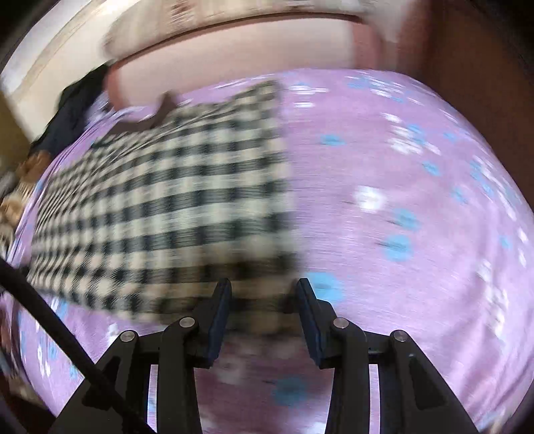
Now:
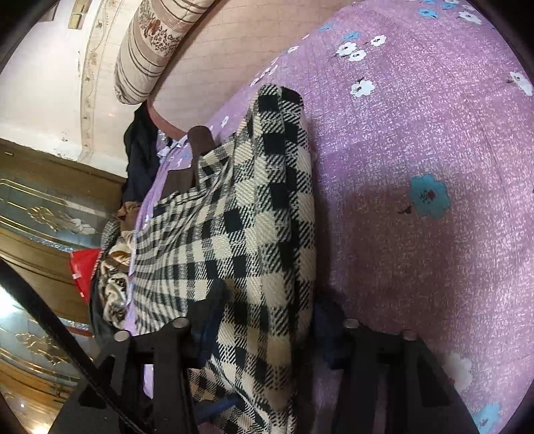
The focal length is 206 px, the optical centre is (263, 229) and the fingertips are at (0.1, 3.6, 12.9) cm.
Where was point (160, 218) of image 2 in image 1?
[101, 152]
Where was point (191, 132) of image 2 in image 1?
[159, 96]
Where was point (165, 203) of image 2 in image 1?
[109, 140]
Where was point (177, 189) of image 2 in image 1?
[130, 130]
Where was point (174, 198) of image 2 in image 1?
[126, 136]
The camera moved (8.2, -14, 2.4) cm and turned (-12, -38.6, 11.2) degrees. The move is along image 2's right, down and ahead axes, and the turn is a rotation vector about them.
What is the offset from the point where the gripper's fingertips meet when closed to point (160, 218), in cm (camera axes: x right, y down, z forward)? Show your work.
Match in image 1: (101, 152)
Lens distortion: too large to triangulate
Depth ≈ 31.9 cm
Right of the camera ≈ -17.5 cm
Down from the camera ≈ -1.8 cm
From the fingertips = (right, down, depth) − fingertips = (-17.5, -1.8, 31.9) − (0.1, 3.6, 12.9) = (-17.6, -5.4, 19.0) cm
Between the fingers? no
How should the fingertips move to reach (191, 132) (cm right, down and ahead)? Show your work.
Match in image 1: (159, 96)
Lens distortion: too large to triangulate
Depth ≈ 26.7 cm
Right of the camera ≈ -10.6 cm
Down from the camera ≈ -14.3 cm
From the fingertips = (right, down, depth) − fingertips = (-10.6, -14.3, 26.7) − (0.1, 3.6, 12.9) = (-10.7, -17.9, 13.8) cm
Between the fingers? no
